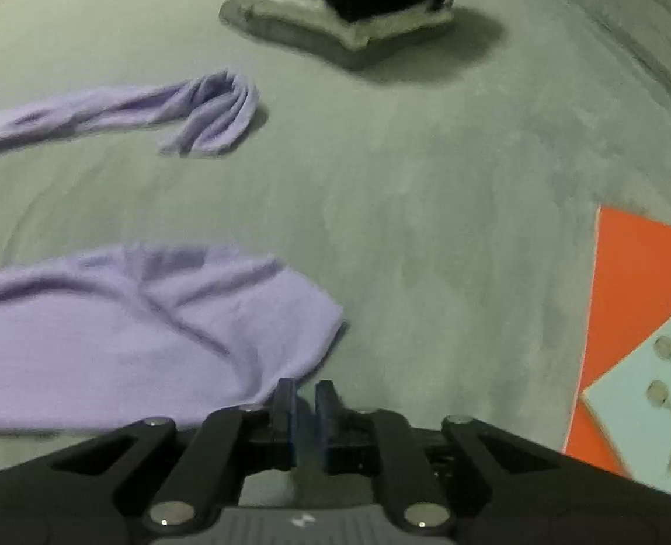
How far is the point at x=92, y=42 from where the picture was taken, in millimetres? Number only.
418
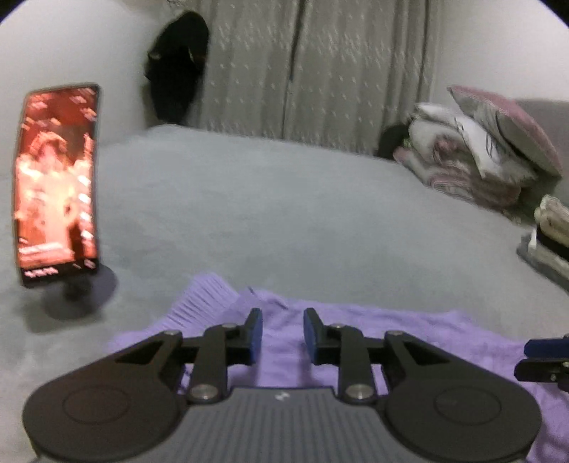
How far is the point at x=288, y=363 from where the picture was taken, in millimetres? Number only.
160
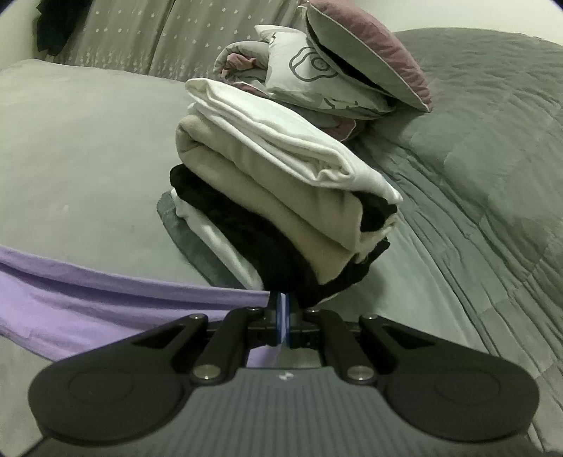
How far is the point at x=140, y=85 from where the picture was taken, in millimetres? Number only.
776
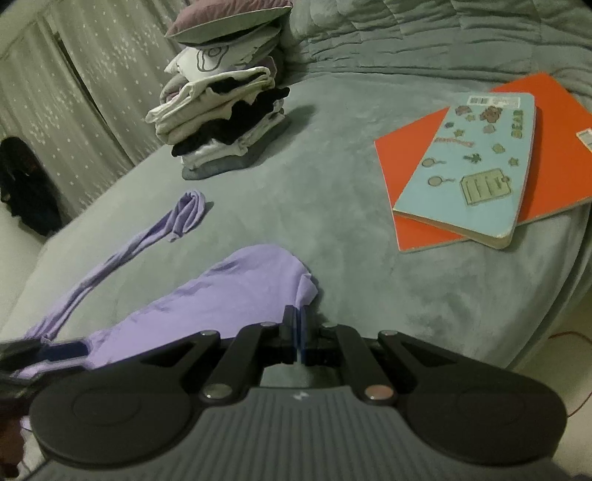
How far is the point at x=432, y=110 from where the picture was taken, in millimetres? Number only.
271
